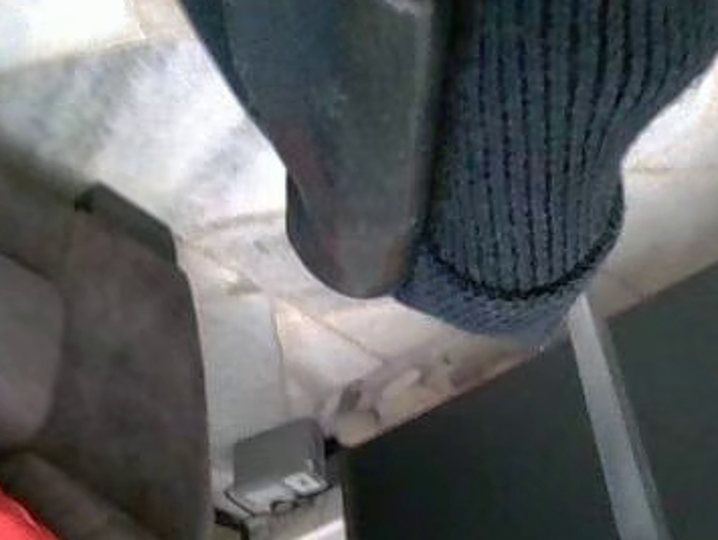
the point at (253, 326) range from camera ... 124.2 cm.
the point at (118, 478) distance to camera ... 78.3 cm.
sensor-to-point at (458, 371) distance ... 137.0 cm.
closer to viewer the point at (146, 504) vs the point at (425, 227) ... The point at (425, 227).
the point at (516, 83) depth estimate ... 6.5 cm.
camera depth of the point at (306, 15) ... 6.9 cm.
